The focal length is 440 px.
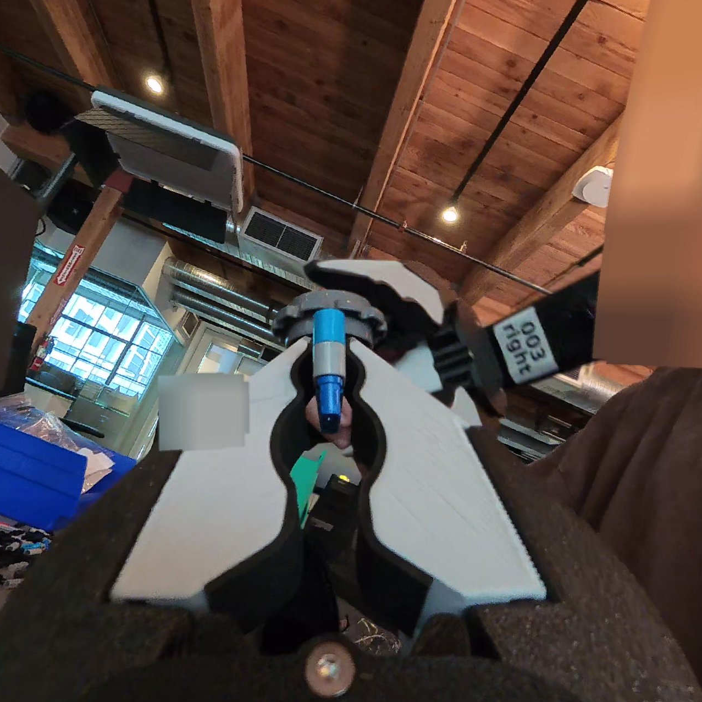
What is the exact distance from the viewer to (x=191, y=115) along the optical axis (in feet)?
13.196

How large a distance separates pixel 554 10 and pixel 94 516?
9.955 feet

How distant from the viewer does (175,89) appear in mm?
3805

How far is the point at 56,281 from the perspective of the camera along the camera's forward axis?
4244 millimetres

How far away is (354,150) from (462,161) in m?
0.848

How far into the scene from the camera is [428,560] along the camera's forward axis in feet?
0.217

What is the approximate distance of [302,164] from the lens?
402.2cm

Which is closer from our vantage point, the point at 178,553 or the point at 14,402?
the point at 178,553

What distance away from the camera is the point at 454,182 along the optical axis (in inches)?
141.63

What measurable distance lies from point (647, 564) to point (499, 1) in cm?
289.5

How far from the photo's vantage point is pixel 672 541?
11.00 inches

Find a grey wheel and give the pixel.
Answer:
(365,321)

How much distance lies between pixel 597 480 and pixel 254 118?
4.053m

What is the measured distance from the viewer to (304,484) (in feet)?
4.952

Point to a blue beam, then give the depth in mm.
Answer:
(327, 369), 113 mm

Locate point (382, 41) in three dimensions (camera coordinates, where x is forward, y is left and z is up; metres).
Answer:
(2.787, -0.179, 1.816)

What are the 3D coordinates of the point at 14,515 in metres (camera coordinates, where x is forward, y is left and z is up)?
(0.520, 0.419, -0.206)
